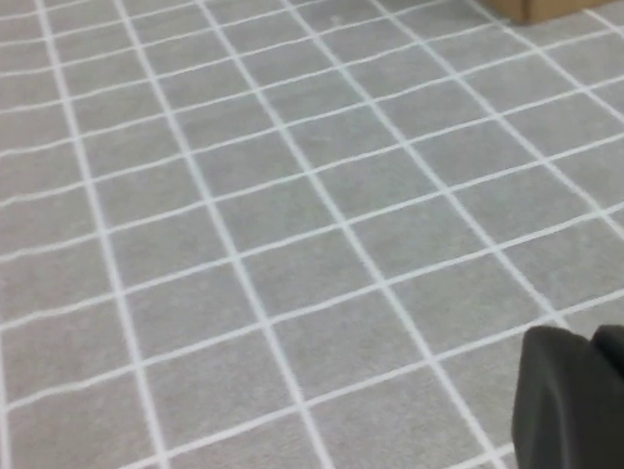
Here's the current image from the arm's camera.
Distance of point [387, 243] from the lens?
A: 31.0 cm B: 15.6 cm C: 7.9 cm D: 4.0 cm

A

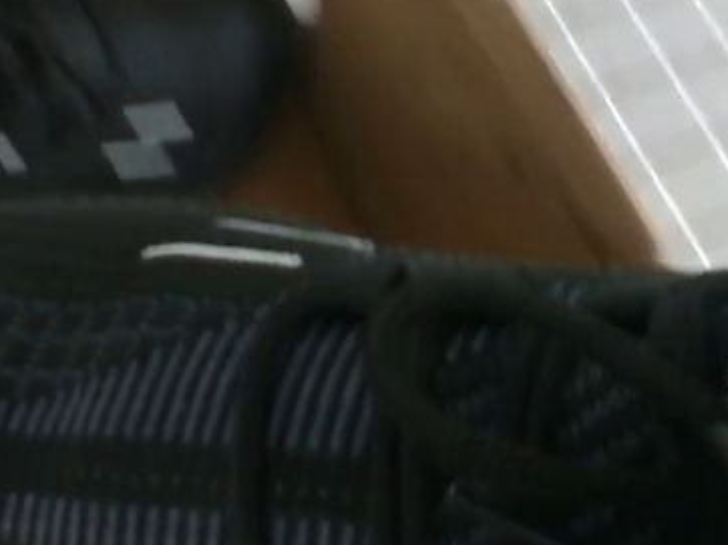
Distance of the box at [477, 103] from the lens?
A: 38.2 cm B: 25.9 cm C: 56.3 cm D: 17.5 cm

A

